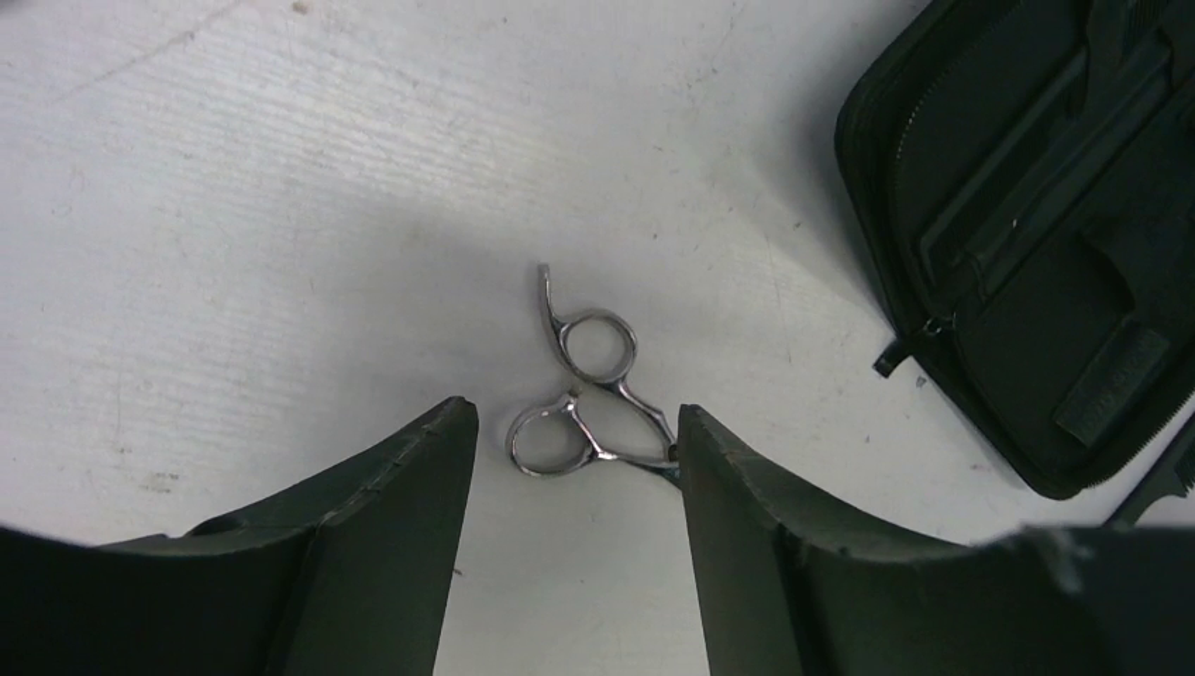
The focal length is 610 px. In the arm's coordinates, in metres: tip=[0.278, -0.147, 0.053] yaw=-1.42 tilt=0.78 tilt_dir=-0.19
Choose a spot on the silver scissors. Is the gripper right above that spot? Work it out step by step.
Silver scissors: at (661, 465)
Going straight down, the gripper lands at: (534, 377)
Offset right in the image ≈ 0.044 m
Offset up in the image ≈ -0.033 m
Image right, in the arm's axes = (cos(yaw), sin(yaw)) = (cos(-1.42), sin(-1.42)) = (0.150, -0.989)
Image up, in the arm's axes = (-sin(yaw), cos(yaw)) = (0.989, 0.150)
Move = offset right · image right + offset up · image up = 0.044 · (0.150, -0.989) + (-0.033) · (0.989, 0.150) = (-0.026, -0.048) m
Goal = tip + move = (0.278, -0.147) + (-0.026, -0.048) = (0.252, -0.195) m
Length of the move = √((-0.026)² + (-0.048)²) = 0.055 m
Lined up (within 0.02 m)? 0.055 ≥ 0.02, so no
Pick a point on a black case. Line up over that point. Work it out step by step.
Black case: at (1018, 119)
Going straight down, the gripper lands at: (534, 377)
Offset right in the image ≈ 0.157 m
Offset up in the image ≈ 0.084 m
Image right, in the arm's axes = (cos(yaw), sin(yaw)) = (cos(-1.42), sin(-1.42)) = (0.150, -0.989)
Image up, in the arm's axes = (-sin(yaw), cos(yaw)) = (0.989, 0.150)
Move = offset right · image right + offset up · image up = 0.157 · (0.150, -0.989) + 0.084 · (0.989, 0.150) = (0.107, -0.143) m
Goal = tip + move = (0.278, -0.147) + (0.107, -0.143) = (0.385, -0.290) m
Length of the move = √(0.107² + (-0.143)²) = 0.179 m
Lined up already (within 0.02 m)? 0.179 ≥ 0.02, so no
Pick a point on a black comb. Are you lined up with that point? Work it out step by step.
Black comb: at (1167, 482)
Going straight down, the gripper lands at: (534, 377)
Offset right in the image ≈ 0.313 m
Offset up in the image ≈ -0.070 m
Image right, in the arm's axes = (cos(yaw), sin(yaw)) = (cos(-1.42), sin(-1.42)) = (0.150, -0.989)
Image up, in the arm's axes = (-sin(yaw), cos(yaw)) = (0.989, 0.150)
Move = offset right · image right + offset up · image up = 0.313 · (0.150, -0.989) + (-0.070) · (0.989, 0.150) = (-0.022, -0.320) m
Goal = tip + move = (0.278, -0.147) + (-0.022, -0.320) = (0.256, -0.467) m
Length of the move = √((-0.022)² + (-0.320)²) = 0.321 m
Lined up (within 0.02 m)? 0.321 ≥ 0.02, so no
